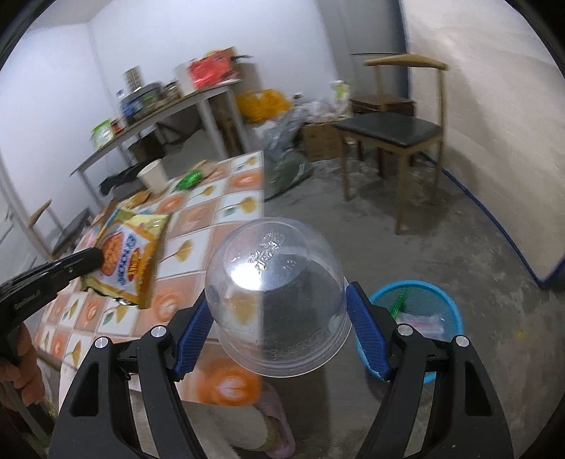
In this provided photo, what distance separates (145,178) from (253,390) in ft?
1.894

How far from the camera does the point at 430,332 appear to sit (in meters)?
0.377

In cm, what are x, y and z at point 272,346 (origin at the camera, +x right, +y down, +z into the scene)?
(-0.4, 5.6, 9.8)

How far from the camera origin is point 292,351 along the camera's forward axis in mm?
101

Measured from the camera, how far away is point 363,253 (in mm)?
819

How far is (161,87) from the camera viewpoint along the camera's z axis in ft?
3.031

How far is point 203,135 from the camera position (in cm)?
144.7

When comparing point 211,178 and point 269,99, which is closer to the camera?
point 211,178

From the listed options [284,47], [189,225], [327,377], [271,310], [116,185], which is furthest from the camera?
[284,47]

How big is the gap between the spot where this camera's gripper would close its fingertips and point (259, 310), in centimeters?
3.6

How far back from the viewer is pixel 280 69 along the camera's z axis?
1690 millimetres

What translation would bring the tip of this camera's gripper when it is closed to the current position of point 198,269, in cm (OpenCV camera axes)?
(-11.0, 1.1, 14.4)

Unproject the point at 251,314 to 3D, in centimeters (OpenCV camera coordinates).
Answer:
(-1.3, 3.7, 9.5)

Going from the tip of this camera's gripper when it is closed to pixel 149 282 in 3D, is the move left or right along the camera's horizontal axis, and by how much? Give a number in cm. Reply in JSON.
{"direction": "left", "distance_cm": 9.5}

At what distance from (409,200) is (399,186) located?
33.7cm

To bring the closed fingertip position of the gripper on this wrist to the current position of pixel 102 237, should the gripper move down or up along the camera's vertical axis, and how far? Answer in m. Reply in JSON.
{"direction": "up", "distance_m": 0.033}

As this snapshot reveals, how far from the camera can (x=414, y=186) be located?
40.78 inches

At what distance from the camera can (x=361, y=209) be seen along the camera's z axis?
1.015 metres

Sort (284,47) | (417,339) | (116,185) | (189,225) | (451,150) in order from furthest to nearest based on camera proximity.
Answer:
(284,47)
(116,185)
(451,150)
(189,225)
(417,339)

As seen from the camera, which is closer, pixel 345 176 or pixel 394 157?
pixel 345 176

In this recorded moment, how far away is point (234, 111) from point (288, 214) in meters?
0.856

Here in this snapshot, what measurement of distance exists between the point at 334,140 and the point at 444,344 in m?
1.553

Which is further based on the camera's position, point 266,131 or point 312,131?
point 266,131

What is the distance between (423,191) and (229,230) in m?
1.101

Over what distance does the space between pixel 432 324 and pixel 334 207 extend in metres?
0.778

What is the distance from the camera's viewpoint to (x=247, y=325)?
0.096 m

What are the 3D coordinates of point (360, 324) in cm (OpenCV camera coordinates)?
(3.7, 4.2, 9.0)
